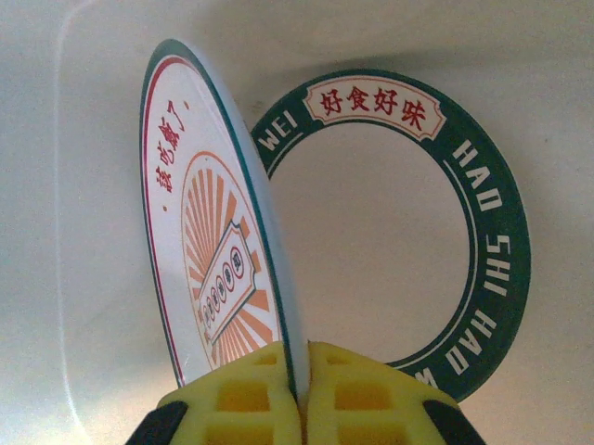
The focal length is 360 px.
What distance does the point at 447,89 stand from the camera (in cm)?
17.5

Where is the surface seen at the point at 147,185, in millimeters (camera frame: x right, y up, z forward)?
(-82, 22, 197)

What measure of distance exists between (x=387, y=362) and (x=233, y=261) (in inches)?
3.96

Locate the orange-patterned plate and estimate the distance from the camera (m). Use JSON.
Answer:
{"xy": [208, 269], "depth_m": 0.162}

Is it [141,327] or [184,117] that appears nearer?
[184,117]

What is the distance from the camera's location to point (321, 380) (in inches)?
2.75

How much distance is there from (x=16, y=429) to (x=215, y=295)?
122mm

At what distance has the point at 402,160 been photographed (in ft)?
0.56

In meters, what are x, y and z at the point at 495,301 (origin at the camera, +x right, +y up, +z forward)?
(0.080, -0.031, 0.147)

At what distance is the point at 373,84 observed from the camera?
0.564 ft

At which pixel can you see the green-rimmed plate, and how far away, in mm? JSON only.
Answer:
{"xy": [486, 251], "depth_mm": 149}

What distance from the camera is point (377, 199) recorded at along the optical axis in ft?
0.60

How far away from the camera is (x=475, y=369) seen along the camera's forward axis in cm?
15.2

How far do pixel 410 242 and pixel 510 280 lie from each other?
1.80 inches

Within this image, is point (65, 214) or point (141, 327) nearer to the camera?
point (65, 214)

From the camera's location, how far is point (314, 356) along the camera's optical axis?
0.261 feet

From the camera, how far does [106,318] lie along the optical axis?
0.681 ft

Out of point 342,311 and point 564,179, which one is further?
point 342,311

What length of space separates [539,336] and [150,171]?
203mm
